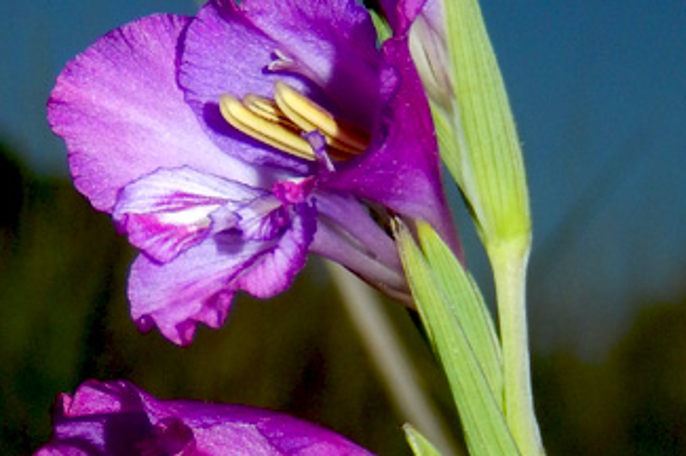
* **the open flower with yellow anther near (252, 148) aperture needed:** 3.1 centimetres
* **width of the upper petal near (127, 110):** 1.8 centimetres
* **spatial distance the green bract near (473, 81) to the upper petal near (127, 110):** 3.4 centimetres
